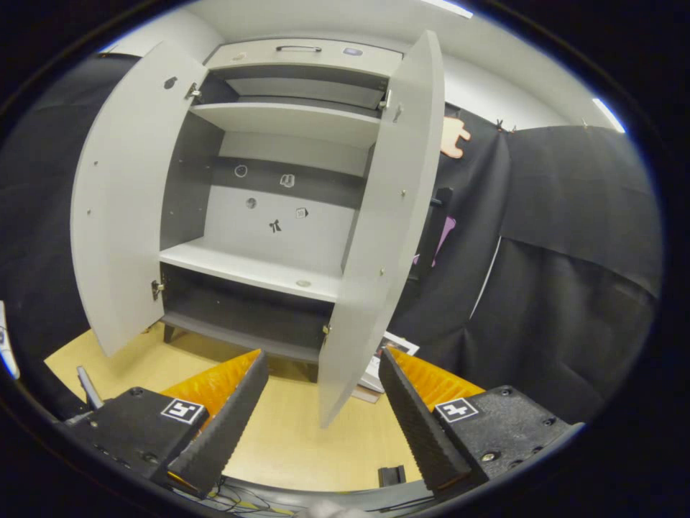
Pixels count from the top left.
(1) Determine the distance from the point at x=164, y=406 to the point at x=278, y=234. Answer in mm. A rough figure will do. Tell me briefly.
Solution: It comes to 684 mm.
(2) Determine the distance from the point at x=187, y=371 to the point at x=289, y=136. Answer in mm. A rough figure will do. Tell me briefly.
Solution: It comes to 890 mm.
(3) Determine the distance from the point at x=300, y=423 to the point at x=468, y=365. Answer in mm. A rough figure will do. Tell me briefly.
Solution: It comes to 944 mm.
